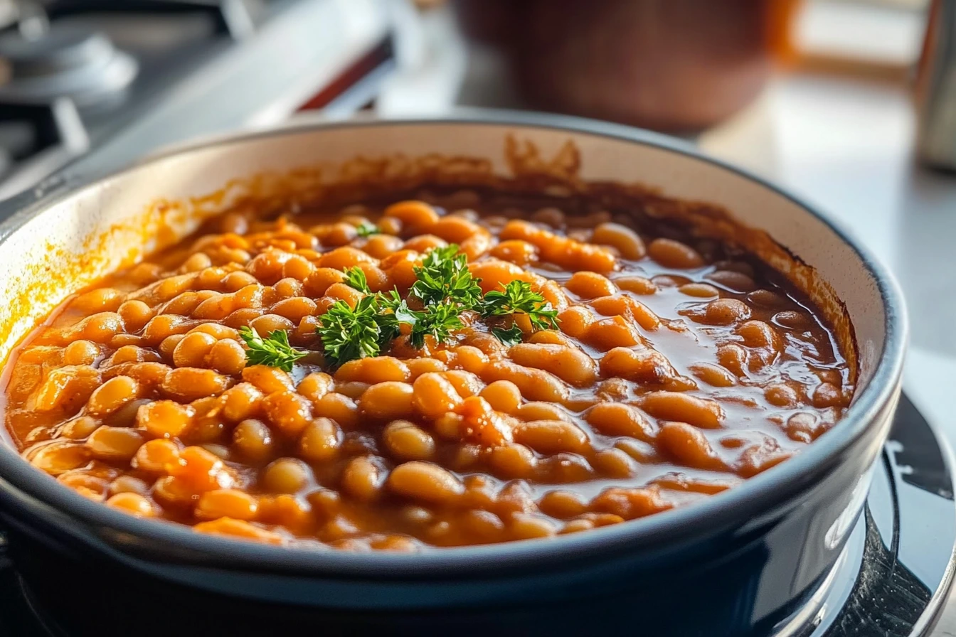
Figure out the length of the fresh parsley sprig at (x=428, y=309). Reply in plain English. Roughly 6 cm at its longest.
what depth is the fresh parsley sprig at (x=428, y=309) at
Reply in plain English. Maybe 38 cm.
